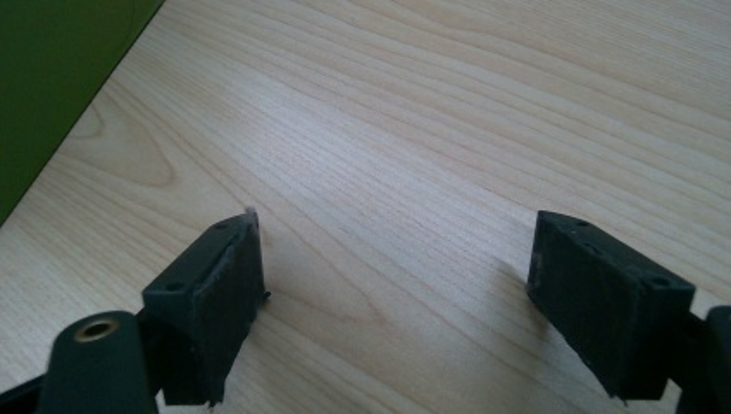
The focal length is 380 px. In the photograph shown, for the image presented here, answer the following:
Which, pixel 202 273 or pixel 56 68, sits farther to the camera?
pixel 56 68

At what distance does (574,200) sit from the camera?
14.9cm

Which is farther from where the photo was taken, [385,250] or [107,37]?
[107,37]

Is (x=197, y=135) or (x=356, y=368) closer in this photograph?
(x=356, y=368)

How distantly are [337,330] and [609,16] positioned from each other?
8.09 inches

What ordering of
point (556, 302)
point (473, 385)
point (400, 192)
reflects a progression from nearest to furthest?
point (556, 302) → point (473, 385) → point (400, 192)

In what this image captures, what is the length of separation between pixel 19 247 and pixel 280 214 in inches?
4.22

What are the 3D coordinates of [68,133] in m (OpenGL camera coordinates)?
(-0.141, 0.035, -0.177)

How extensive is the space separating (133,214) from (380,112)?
114mm

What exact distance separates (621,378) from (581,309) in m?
0.015

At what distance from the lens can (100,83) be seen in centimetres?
18.6

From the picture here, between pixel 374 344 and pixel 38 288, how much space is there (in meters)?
0.132

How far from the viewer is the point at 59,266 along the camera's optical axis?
0.147 meters

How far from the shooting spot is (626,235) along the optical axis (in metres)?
0.142

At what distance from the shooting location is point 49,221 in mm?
155

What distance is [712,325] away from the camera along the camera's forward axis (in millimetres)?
60

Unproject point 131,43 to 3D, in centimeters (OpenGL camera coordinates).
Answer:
(-12.2, 8.6, -19.5)

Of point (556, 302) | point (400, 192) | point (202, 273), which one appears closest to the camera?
point (202, 273)

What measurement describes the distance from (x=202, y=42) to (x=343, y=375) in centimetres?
17.6

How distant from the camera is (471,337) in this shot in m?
0.130

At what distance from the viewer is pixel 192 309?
0.065 meters

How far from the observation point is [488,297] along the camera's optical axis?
0.442 ft

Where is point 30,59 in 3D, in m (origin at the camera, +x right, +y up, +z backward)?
(-0.141, 0.063, -0.158)
